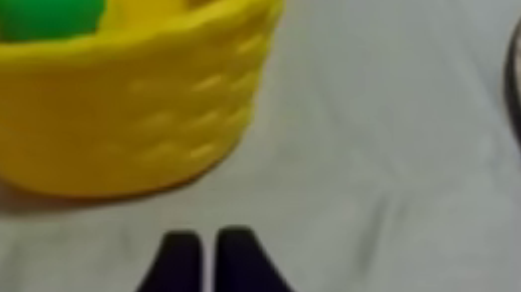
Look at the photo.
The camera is 299 mm above the table.
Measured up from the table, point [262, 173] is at 0 mm.
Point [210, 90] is 70 mm above the table.
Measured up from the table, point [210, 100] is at 62 mm.
